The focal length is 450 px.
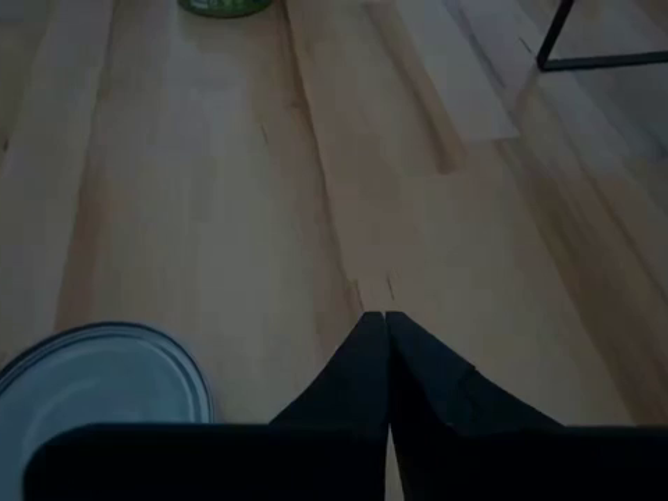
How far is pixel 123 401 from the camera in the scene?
15.9cm

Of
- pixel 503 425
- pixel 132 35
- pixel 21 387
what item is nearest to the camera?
pixel 503 425

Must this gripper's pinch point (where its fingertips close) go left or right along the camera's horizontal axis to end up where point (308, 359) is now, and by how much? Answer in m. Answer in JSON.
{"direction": "left", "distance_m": 0.023}

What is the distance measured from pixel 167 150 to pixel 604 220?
0.26 m

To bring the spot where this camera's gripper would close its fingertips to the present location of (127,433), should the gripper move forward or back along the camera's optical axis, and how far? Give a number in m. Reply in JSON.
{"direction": "back", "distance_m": 0.075}

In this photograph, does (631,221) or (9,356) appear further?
(631,221)

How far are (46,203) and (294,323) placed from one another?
15.5 cm

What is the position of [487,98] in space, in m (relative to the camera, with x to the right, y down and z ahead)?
(0.109, -0.108, 0.317)

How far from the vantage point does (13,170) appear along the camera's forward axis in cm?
26.1

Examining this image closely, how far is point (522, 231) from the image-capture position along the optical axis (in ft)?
0.82

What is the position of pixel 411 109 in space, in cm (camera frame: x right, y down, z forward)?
(5.3, -9.6, 30.7)

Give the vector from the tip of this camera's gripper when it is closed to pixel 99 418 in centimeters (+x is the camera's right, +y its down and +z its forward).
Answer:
(-9.3, 3.9, 4.8)

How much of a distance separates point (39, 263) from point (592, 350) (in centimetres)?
27.4

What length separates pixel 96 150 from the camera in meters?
0.27

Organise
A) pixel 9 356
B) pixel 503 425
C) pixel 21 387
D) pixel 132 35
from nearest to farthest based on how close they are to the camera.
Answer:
pixel 503 425
pixel 21 387
pixel 9 356
pixel 132 35

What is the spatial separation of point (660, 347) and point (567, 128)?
15.7 centimetres

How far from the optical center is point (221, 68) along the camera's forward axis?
1.061 ft

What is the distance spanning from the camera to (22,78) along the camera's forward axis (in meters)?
0.31

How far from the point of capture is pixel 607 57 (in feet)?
1.15

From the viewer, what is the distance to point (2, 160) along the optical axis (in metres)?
0.27

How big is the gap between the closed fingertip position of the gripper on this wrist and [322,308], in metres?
0.11

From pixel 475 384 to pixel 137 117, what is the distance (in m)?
0.29

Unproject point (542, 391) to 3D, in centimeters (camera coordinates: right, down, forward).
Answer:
(9.3, 6.3, 20.0)

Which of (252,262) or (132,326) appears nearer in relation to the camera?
(132,326)

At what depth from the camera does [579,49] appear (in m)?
0.36

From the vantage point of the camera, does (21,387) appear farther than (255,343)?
No

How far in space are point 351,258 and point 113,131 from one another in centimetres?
17.3
